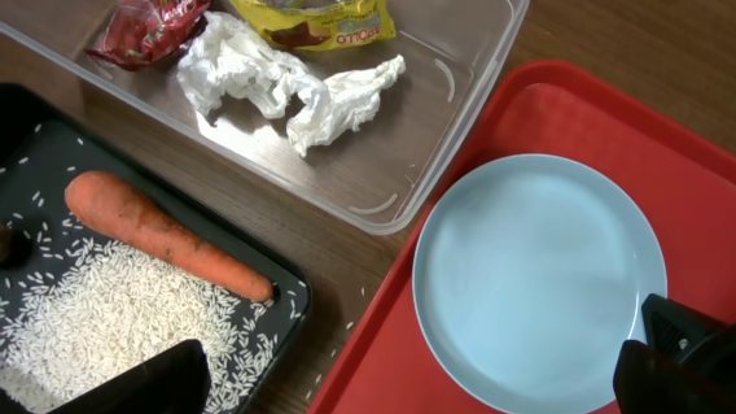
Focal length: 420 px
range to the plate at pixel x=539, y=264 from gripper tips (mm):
243
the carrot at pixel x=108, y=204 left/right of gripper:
left
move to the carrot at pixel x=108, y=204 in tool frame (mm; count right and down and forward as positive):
[-203, 43, 179]
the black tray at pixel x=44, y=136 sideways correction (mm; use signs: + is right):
-281
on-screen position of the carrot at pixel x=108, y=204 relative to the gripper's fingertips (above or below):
above
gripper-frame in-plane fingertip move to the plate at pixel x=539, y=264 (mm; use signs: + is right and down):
[95, 102]
